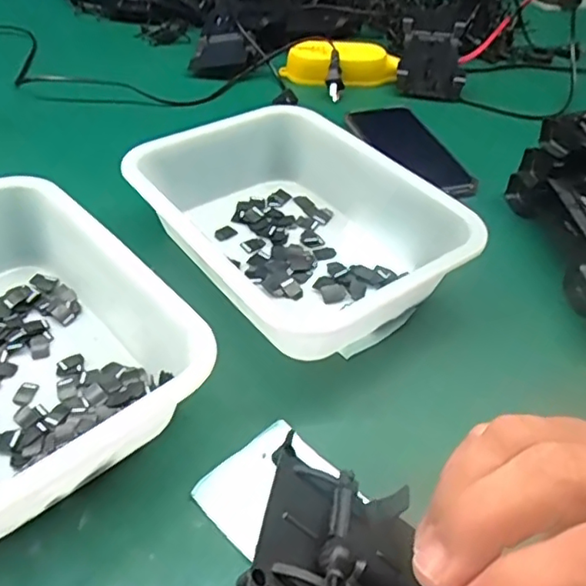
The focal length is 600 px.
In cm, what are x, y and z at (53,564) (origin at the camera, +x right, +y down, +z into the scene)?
(-12.1, 13.7, 30.3)

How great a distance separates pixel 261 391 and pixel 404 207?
0.621 feet

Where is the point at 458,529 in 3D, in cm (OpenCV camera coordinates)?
(4.5, 6.4, 16.4)

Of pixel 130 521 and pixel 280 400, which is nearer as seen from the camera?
pixel 130 521

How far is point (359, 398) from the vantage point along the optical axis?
39.6 cm

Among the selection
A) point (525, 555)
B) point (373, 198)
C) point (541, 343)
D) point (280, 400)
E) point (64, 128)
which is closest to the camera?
point (525, 555)

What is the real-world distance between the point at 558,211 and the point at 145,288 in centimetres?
34.0

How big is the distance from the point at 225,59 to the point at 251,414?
0.496m

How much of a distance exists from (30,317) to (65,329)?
2.7 cm

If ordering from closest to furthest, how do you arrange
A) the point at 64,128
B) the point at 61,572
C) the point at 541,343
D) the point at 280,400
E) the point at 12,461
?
1. the point at 61,572
2. the point at 12,461
3. the point at 280,400
4. the point at 541,343
5. the point at 64,128

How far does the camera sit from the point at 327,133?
513 mm

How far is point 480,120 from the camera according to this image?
68.5 centimetres

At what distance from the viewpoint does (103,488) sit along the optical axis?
0.332 m

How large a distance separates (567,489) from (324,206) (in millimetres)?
399

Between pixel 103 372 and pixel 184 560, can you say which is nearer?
pixel 184 560

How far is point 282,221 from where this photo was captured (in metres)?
0.517

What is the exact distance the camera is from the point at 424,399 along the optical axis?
406 mm

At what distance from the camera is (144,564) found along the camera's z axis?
0.995 ft

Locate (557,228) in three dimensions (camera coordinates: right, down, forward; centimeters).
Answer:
(22.0, -5.4, 50.0)

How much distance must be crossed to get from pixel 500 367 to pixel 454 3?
621 mm

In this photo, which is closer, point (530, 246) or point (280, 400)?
point (280, 400)

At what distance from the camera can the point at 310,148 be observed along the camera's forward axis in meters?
0.530

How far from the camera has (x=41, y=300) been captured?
43.3cm
